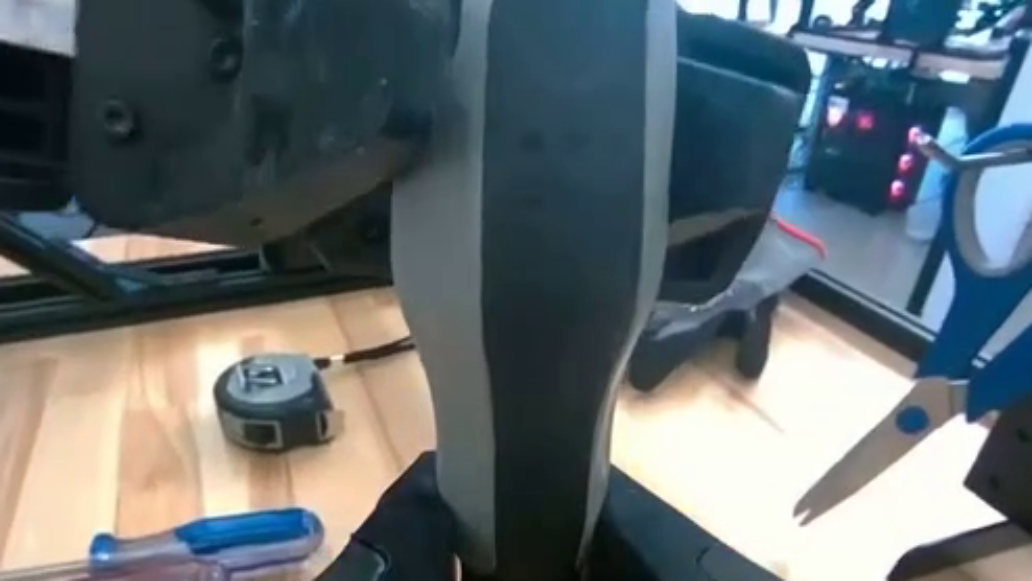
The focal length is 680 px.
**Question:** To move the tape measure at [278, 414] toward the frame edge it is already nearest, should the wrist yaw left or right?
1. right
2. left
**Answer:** 1.

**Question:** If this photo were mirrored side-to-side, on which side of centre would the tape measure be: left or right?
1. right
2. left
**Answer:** 1.

